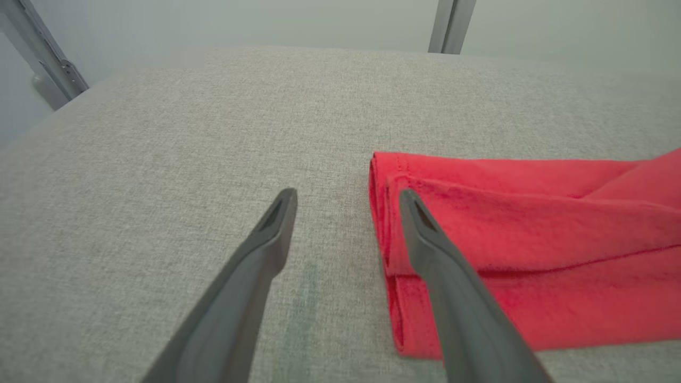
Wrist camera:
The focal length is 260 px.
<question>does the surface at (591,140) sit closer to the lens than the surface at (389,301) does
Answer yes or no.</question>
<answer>no</answer>
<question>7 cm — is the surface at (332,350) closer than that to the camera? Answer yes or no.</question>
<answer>no</answer>
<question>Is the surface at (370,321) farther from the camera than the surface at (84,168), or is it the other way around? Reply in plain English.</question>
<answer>Checking the surface at (370,321) against the surface at (84,168), the farther from the camera turns out to be the surface at (84,168).</answer>
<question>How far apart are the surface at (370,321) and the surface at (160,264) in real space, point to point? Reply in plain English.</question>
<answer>distance from the surface at (370,321) to the surface at (160,264) is roughly 11 cm</answer>
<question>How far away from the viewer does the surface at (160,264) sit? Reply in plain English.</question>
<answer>The image puts the surface at (160,264) at a depth of 14 cm.</answer>
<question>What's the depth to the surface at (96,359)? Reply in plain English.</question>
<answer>The distance between the lens and the surface at (96,359) is 11 cm.</answer>
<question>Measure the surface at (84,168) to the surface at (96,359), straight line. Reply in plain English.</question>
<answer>The surface at (84,168) and the surface at (96,359) are 14 cm apart.</answer>
